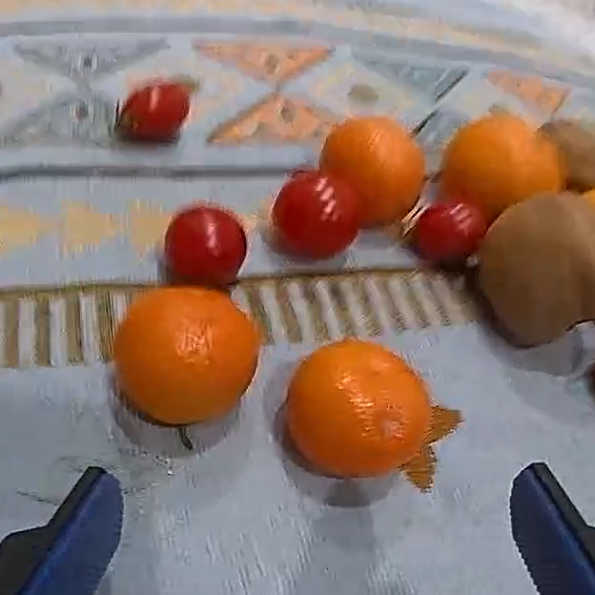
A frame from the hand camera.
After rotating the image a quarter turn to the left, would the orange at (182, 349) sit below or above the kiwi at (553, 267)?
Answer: below
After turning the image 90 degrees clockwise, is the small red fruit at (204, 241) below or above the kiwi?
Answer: above
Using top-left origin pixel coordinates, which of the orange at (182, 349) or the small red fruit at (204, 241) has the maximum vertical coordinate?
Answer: the orange
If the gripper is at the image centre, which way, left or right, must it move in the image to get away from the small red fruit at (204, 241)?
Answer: right
